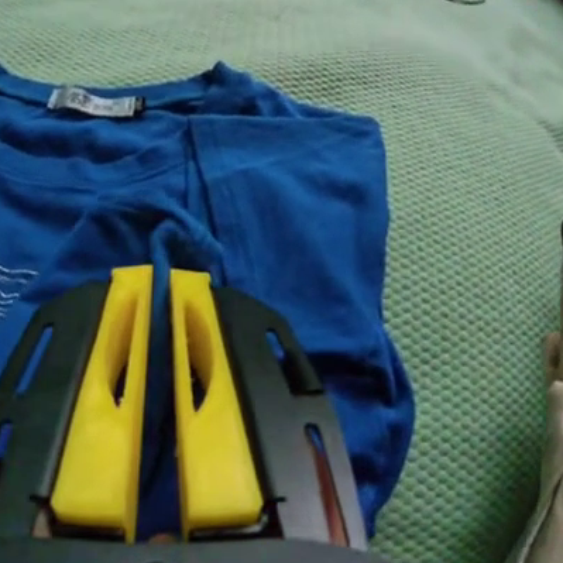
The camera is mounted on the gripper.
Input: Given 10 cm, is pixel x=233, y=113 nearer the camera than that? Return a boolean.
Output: False
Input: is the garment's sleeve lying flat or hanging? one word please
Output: flat
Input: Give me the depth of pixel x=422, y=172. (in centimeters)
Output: Somewhere near 33.9 cm.
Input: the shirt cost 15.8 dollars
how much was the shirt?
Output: 15.8 dollars
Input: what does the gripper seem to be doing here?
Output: it seems to be gripping a piece of clothing, probably to fold or move it.
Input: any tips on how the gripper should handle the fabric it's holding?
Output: pinch it firmly but gently and move slowly so it doesn't slip or bunch up.
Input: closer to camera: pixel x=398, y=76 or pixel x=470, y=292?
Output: Pixel x=470, y=292, it seems.
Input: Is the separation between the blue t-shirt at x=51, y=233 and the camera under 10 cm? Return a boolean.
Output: False
